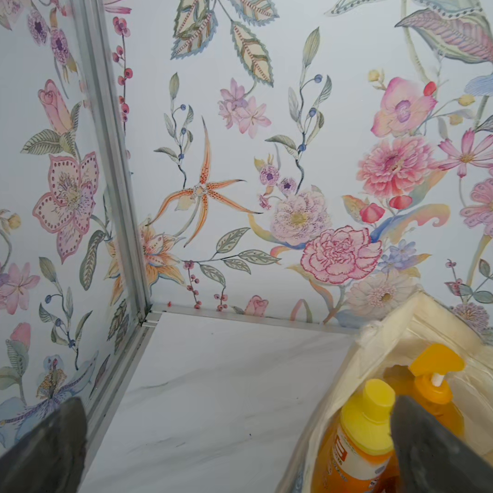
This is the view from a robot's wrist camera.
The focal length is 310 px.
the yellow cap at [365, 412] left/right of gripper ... right
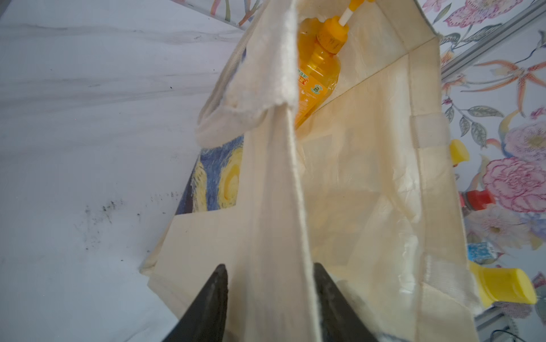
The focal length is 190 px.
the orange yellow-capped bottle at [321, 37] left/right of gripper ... right
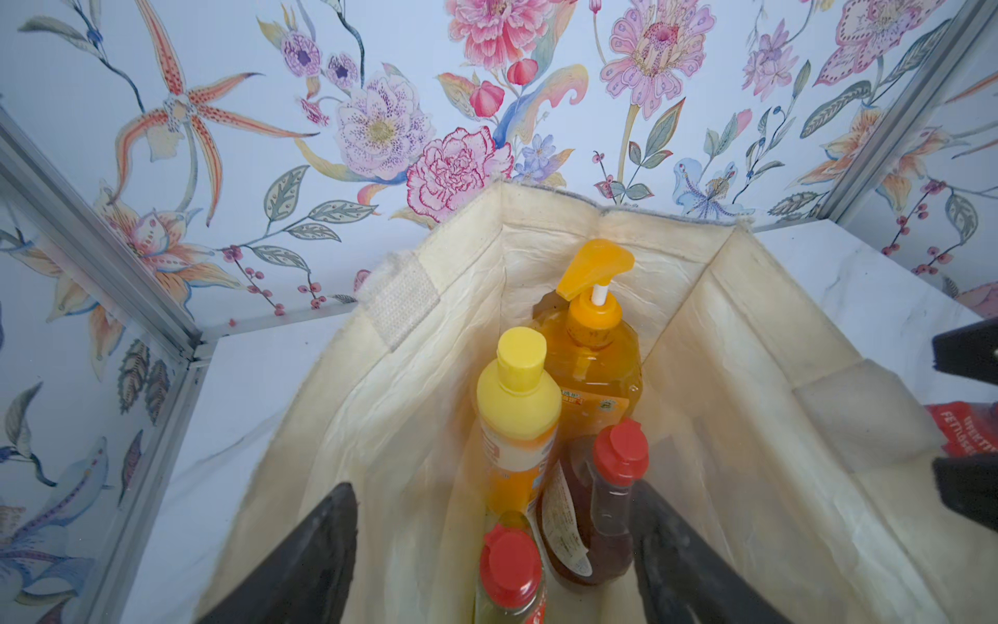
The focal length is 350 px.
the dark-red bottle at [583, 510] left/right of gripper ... right
